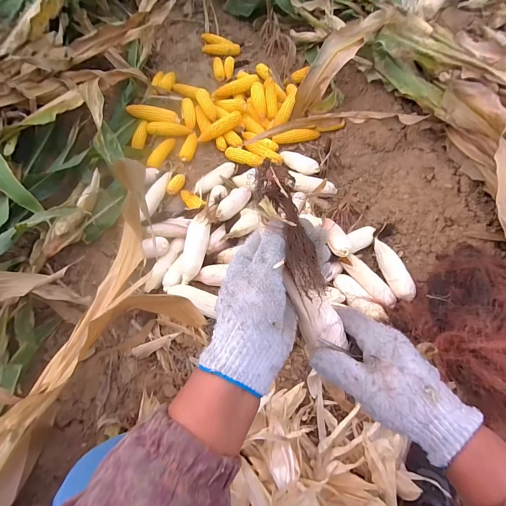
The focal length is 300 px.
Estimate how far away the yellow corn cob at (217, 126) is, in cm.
119.6
